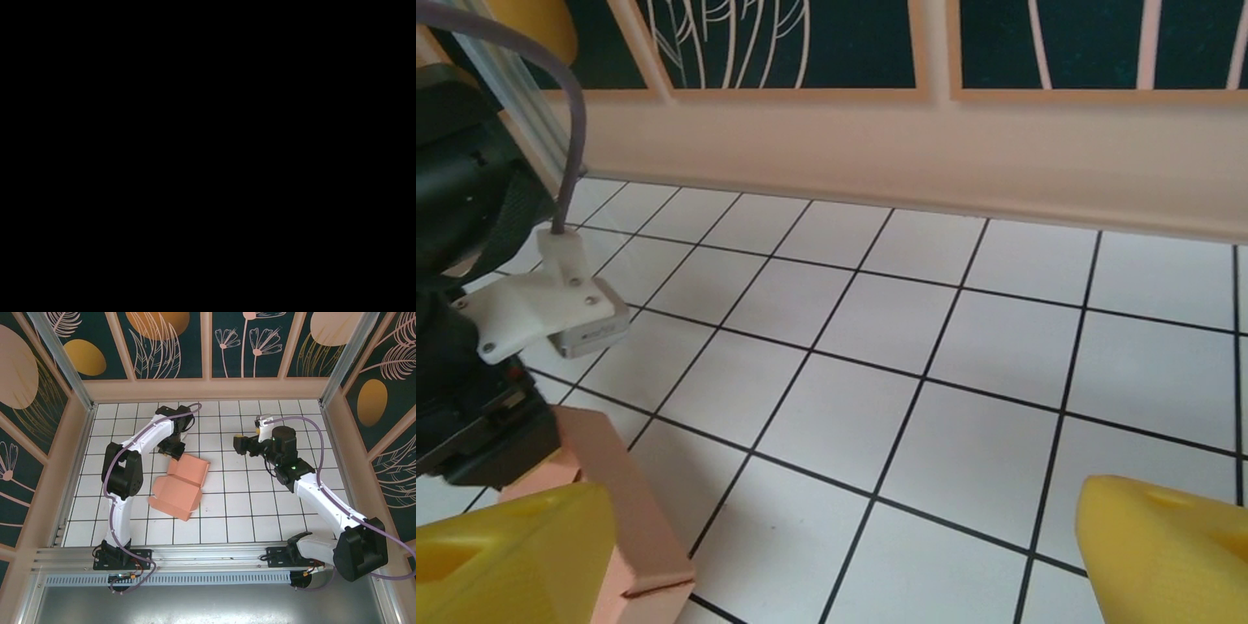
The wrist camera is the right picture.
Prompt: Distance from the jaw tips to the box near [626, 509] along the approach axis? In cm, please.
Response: 13.9cm from the fingertips.

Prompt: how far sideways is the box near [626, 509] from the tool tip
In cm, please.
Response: 11.7cm to the left.

